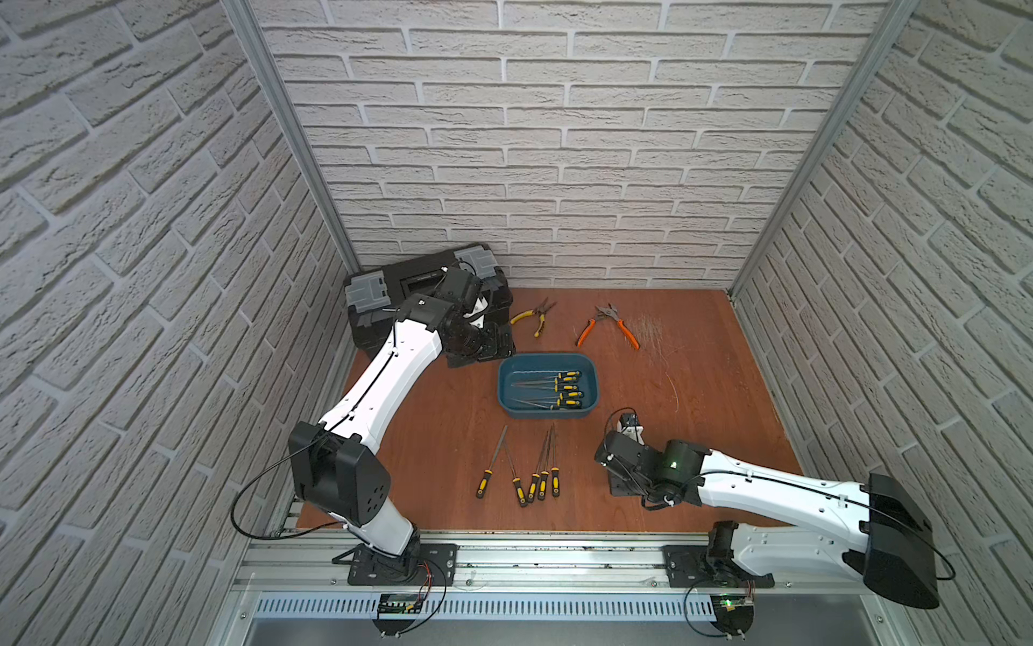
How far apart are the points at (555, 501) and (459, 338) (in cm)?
45.1
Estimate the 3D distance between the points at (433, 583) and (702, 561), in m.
0.514
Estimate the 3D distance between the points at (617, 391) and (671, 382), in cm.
14.8
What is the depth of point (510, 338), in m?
0.737
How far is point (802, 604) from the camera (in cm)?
71.9
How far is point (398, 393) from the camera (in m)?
0.505
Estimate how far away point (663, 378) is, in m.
1.034
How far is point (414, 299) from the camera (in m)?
0.577
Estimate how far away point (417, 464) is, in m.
0.885
